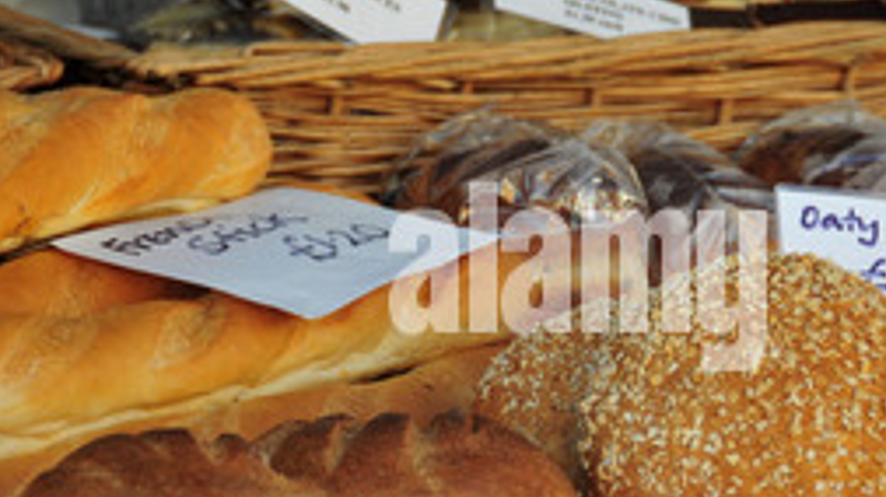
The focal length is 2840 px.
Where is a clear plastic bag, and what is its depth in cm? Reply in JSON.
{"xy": [513, 173], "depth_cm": 147.2}
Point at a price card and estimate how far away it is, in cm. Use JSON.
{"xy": [285, 250], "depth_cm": 133.6}
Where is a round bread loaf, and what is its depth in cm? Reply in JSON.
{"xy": [775, 439], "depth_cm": 118.4}
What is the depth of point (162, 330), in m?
1.267
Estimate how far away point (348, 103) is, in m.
1.583
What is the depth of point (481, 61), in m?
1.591
